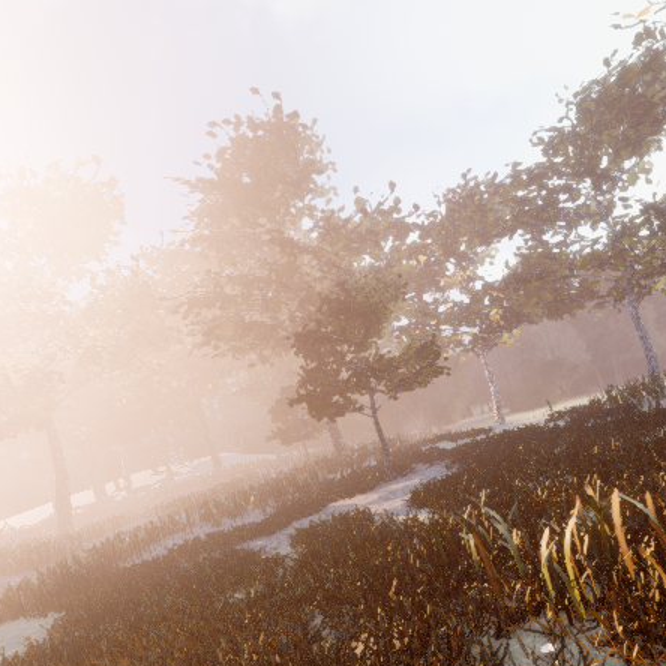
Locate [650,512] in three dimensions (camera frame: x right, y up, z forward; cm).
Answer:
(392, -226, 603)

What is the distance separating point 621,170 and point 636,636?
103 feet

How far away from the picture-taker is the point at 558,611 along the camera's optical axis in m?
5.57

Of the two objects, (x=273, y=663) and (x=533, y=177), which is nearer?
(x=273, y=663)

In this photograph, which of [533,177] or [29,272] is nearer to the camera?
[533,177]

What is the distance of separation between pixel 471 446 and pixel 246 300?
18.5 metres

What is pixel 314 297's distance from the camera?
1314 inches

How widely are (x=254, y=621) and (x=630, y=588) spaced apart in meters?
5.67

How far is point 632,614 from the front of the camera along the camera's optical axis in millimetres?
4876

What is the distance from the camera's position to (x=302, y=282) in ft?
114

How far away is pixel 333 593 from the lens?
7.91m

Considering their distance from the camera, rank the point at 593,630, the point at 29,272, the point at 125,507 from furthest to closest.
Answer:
the point at 125,507 → the point at 29,272 → the point at 593,630

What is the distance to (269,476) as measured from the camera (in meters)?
45.8

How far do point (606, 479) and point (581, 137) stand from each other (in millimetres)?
28622

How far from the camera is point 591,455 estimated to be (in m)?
12.7

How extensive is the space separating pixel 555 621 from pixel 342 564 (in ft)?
17.5

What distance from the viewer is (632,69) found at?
28041 millimetres

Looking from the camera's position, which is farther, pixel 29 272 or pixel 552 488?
pixel 29 272

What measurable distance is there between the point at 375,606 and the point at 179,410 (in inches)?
2605

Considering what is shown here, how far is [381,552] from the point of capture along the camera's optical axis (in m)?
9.15

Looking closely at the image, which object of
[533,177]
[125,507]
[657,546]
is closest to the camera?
[657,546]

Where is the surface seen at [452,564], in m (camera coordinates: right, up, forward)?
(1.96, -3.88, 7.80)

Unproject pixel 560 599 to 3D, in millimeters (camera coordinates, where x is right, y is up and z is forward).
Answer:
(2697, -3198, 5639)
